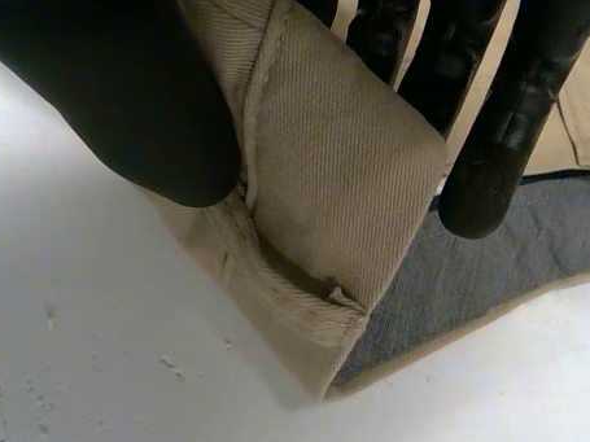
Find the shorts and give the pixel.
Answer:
(346, 163)

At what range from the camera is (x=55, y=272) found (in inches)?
4.99

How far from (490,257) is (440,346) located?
4.5 cm

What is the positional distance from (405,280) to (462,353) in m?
0.032

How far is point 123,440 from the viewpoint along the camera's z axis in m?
0.122

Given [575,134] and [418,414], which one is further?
[575,134]

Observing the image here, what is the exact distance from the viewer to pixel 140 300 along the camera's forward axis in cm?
13.3

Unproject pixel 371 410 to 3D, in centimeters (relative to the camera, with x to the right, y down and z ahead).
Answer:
(2.3, 5.6, 14.9)

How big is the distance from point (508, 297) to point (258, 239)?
4.34 inches

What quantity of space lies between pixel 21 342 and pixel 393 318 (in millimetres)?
103

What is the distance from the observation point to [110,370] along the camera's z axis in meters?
0.125

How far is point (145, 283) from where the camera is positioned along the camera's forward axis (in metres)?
0.135

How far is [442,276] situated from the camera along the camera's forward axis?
17.6 centimetres

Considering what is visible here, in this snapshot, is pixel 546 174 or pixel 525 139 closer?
pixel 525 139

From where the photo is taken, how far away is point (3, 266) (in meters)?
0.123

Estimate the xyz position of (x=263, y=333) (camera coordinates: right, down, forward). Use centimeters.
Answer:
(-0.8, 3.1, 14.1)

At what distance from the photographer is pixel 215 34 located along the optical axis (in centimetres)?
9.5

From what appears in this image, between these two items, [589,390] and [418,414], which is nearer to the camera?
[418,414]
